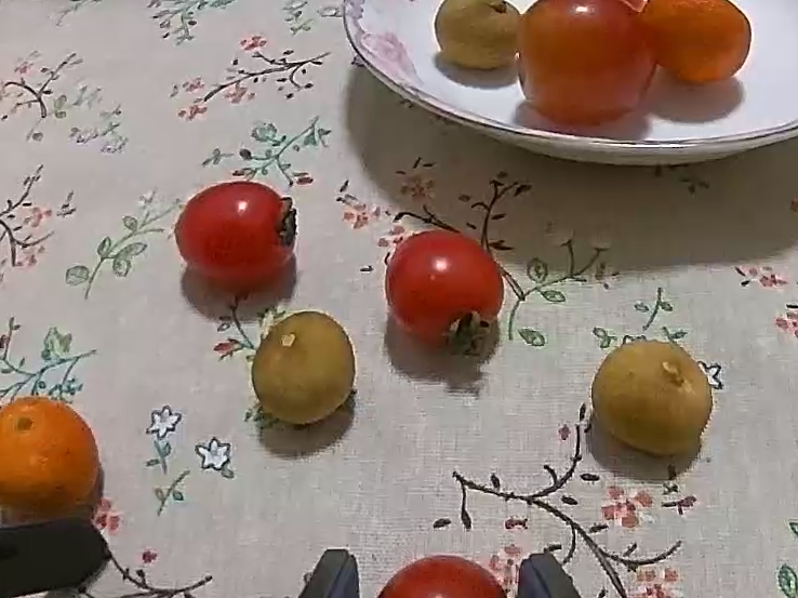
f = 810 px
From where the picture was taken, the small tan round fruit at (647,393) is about 171 mm away.
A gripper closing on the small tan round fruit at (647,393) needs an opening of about 27 mm.
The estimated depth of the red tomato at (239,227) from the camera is 209 mm.
